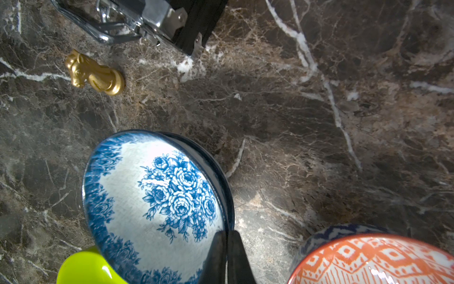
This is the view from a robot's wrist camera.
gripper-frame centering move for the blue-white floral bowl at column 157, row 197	65 mm left / 21 mm down.
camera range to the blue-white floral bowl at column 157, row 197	153 mm.
